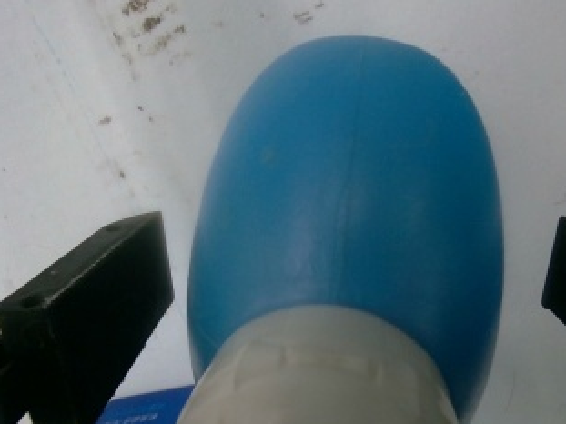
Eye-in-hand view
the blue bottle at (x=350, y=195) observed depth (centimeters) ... 7.5
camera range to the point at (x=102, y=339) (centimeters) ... 7.5
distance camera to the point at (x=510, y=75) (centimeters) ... 18.5
